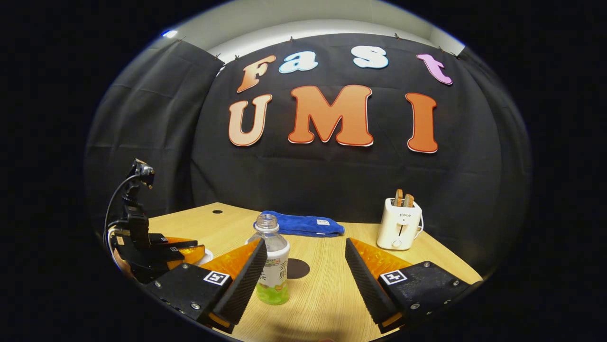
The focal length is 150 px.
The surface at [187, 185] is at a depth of 71.9 cm.
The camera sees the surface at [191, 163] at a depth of 72.0 cm.
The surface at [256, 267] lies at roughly 9.6 cm from the camera.
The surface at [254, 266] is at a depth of 9.3 cm.
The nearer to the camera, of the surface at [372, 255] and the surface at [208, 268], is the surface at [208, 268].
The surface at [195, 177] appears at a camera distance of 74.0 cm.
